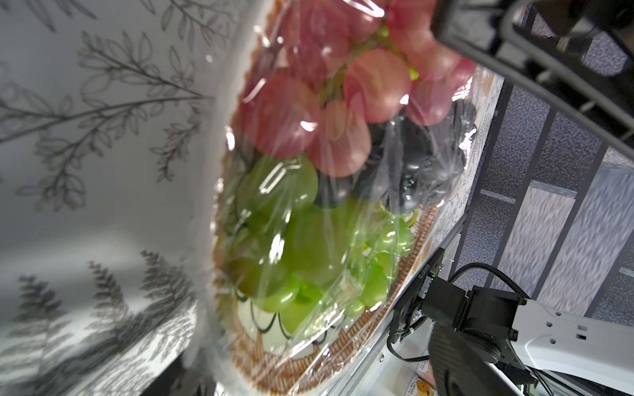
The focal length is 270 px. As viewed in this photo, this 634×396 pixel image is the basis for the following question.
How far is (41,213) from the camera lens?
0.214 ft

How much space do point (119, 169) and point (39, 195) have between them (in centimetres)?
1.6

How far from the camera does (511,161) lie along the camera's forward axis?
1.897 feet

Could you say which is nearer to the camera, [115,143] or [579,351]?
[115,143]

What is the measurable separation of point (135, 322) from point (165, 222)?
3.3 centimetres

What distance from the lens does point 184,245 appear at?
9.7 centimetres

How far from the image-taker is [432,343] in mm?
85

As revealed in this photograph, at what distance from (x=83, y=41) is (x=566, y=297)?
826 mm

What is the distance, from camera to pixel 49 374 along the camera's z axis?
0.256 feet

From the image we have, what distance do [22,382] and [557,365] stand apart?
44.3 centimetres

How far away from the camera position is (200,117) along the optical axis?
86mm

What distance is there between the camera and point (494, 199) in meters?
0.623

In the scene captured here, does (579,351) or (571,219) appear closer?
(579,351)

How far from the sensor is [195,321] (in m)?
0.111

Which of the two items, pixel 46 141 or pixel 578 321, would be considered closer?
pixel 46 141

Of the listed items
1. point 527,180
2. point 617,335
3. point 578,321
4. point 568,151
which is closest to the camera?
point 617,335

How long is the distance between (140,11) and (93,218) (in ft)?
0.168

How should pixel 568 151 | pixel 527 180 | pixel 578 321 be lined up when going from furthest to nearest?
pixel 527 180 → pixel 568 151 → pixel 578 321

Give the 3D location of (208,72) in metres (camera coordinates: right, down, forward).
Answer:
(-0.034, -0.036, 0.083)

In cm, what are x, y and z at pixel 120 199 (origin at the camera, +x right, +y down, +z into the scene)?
(-5.5, 0.0, 7.7)

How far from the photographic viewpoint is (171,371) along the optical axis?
7.5cm

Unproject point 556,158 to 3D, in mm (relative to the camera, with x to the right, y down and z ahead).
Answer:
(482, -76, 528)

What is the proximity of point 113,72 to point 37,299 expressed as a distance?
57 millimetres
